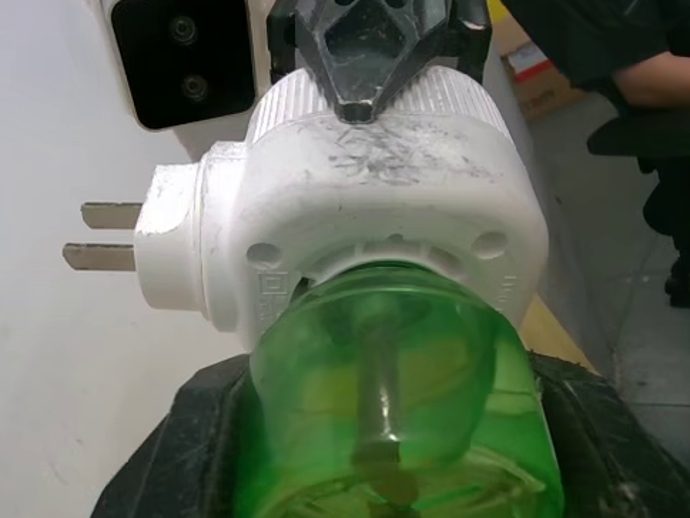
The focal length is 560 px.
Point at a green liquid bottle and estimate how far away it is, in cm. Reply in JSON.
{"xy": [398, 460], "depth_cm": 6.2}
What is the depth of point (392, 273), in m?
0.072
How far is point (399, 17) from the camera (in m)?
0.097
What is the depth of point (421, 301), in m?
0.069
